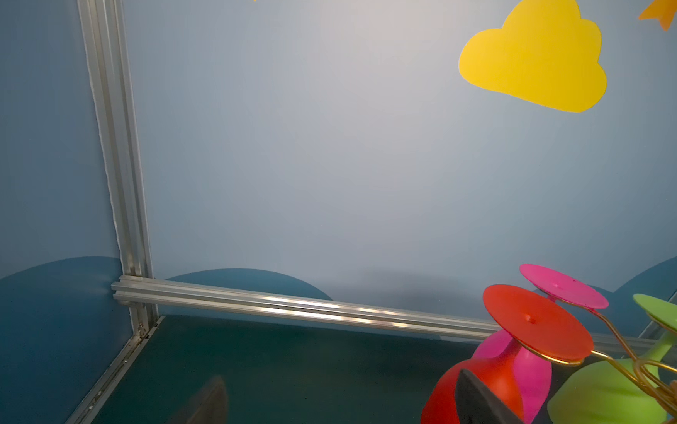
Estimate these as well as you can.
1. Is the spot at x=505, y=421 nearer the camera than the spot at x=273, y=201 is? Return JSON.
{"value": true}
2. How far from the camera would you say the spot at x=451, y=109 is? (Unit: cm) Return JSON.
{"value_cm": 43}
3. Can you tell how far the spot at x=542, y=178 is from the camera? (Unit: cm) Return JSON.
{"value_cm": 48}
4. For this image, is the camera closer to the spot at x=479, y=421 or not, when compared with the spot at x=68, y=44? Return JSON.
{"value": true}
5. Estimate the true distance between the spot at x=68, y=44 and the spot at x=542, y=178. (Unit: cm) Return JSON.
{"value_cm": 73}
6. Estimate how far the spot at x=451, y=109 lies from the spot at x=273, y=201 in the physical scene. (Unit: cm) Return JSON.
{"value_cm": 32}
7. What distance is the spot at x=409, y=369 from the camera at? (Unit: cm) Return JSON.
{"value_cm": 49}
